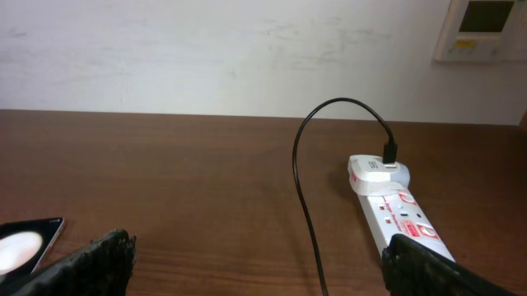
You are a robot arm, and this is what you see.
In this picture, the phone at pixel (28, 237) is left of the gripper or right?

Left.

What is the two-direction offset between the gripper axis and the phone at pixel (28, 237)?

Left by 26.3 cm; down by 14.4 cm.

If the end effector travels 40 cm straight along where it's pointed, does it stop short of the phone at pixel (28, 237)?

Nope

